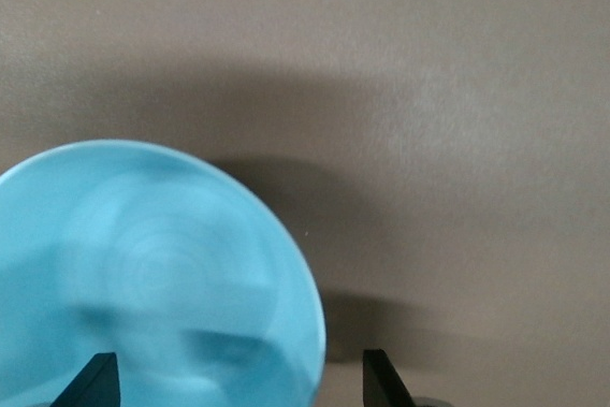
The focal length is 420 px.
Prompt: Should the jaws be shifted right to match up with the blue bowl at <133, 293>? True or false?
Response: False

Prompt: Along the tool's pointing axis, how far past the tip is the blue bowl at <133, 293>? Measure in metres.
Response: 0.012 m

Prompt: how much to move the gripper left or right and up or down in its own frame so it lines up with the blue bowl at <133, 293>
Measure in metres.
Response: 0.045 m left / 0.024 m up

